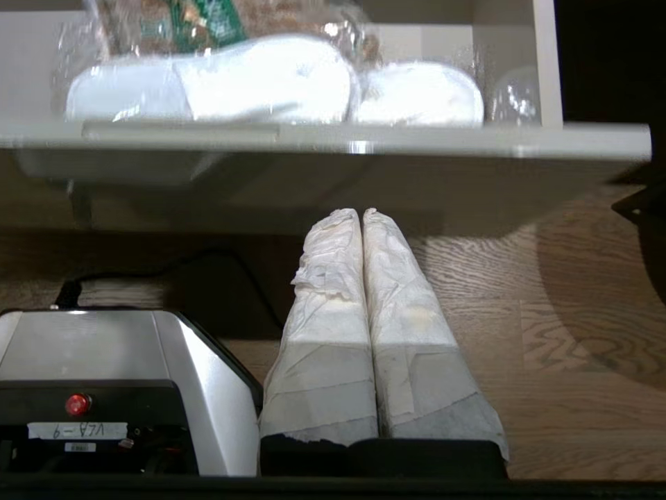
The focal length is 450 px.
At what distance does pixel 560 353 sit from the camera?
801 mm

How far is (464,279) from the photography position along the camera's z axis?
2.722ft

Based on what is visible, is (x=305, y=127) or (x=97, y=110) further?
(x=97, y=110)

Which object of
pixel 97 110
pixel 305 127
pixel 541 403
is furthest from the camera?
pixel 541 403

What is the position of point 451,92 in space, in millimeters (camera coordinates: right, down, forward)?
(119, -159, 453)

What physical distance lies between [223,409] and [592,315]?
66.4 centimetres

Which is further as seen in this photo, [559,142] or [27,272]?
[27,272]

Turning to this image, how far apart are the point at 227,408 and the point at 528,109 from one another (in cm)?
47.8

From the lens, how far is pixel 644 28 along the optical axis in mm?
946

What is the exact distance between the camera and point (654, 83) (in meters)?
0.917

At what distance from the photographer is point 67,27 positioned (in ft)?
1.652

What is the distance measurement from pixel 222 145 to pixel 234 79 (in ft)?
0.617

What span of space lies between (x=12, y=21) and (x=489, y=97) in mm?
545

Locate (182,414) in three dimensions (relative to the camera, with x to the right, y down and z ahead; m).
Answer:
(-0.191, 0.207, 0.556)

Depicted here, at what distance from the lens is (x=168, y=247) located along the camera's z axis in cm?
84.6

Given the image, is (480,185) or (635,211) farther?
(635,211)

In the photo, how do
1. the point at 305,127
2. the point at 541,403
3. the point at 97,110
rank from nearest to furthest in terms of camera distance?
the point at 305,127 < the point at 97,110 < the point at 541,403

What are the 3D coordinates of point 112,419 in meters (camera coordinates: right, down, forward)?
(-0.281, 0.215, 0.558)

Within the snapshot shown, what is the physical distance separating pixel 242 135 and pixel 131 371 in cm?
43.0

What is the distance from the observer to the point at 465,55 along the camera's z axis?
0.503m

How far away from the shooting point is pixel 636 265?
32.97 inches

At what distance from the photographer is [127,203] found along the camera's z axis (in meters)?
0.369

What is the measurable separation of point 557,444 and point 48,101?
90.5 cm
